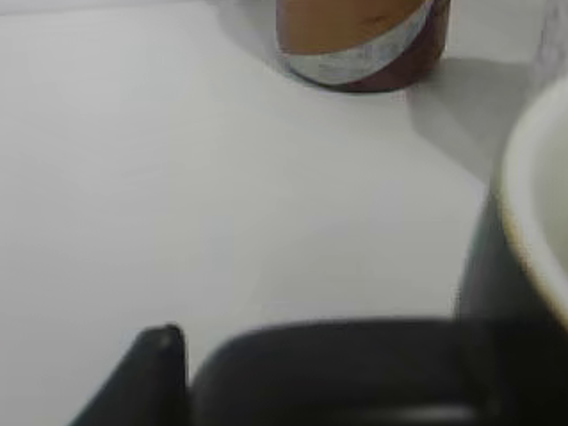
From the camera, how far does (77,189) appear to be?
23.8 cm

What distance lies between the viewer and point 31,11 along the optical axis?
1.102 ft

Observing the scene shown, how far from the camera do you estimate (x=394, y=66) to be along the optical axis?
0.910 feet

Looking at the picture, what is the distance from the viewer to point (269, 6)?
342 millimetres

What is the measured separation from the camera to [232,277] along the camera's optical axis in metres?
0.208

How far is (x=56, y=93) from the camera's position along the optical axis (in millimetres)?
283

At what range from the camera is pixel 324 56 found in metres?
0.276

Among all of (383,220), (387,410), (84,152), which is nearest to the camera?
(387,410)

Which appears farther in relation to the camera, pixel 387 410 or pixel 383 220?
pixel 383 220

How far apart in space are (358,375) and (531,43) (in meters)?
0.258

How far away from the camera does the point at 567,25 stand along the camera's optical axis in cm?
20.9

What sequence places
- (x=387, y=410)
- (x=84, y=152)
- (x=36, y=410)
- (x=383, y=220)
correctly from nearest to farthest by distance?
(x=387, y=410), (x=36, y=410), (x=383, y=220), (x=84, y=152)

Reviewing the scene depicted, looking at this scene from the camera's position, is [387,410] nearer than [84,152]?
Yes

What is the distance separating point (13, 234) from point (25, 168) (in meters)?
0.032

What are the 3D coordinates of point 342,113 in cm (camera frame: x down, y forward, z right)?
(-3.1, 27.3, 1.8)

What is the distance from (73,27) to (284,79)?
0.091 metres

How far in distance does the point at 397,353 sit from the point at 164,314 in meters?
0.119

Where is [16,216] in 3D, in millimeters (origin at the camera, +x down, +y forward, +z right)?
(1, 227, -70)

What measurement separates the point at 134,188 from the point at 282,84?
2.88 inches

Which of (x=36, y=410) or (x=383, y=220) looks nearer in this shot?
(x=36, y=410)

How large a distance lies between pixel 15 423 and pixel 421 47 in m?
0.171

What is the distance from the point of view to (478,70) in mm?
298

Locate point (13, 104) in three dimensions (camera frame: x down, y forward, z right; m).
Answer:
(-0.035, 0.277, -0.087)
